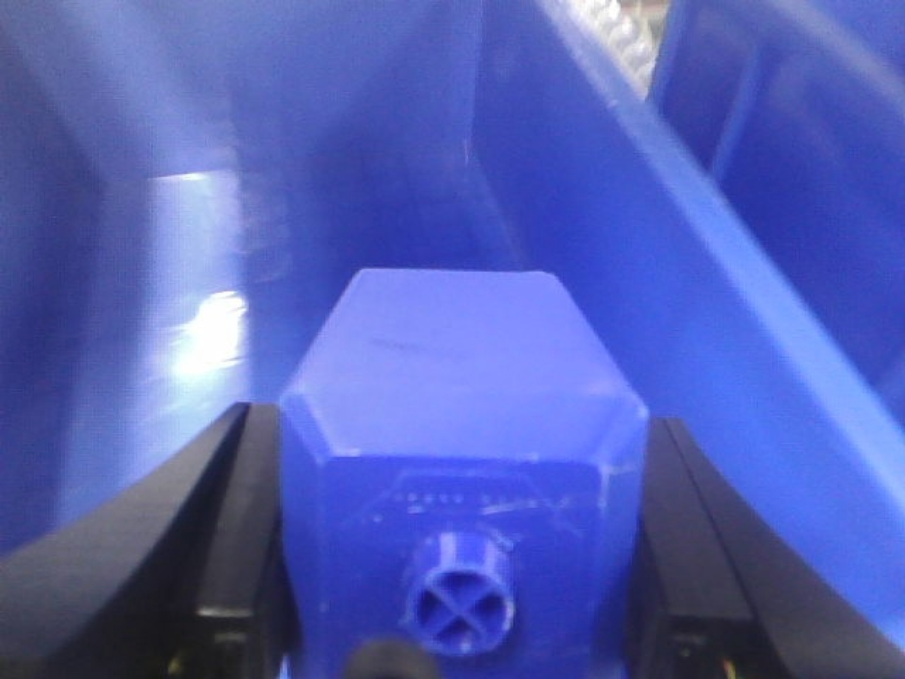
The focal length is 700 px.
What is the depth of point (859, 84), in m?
0.339
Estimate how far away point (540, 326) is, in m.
0.110
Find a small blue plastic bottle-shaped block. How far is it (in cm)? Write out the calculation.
Pixel: (467, 427)
Opposite edges: (283, 474), (639, 474)
Span in pixels = 639 - 283 = 356 px
Actual span ~ 4.2 cm
Depth = focal length * actual span / span in pixels = 700 * 4.2 / 356 = 8.3 cm
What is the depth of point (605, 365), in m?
0.094
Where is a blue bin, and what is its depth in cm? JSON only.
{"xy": [215, 159], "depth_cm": 52.7}
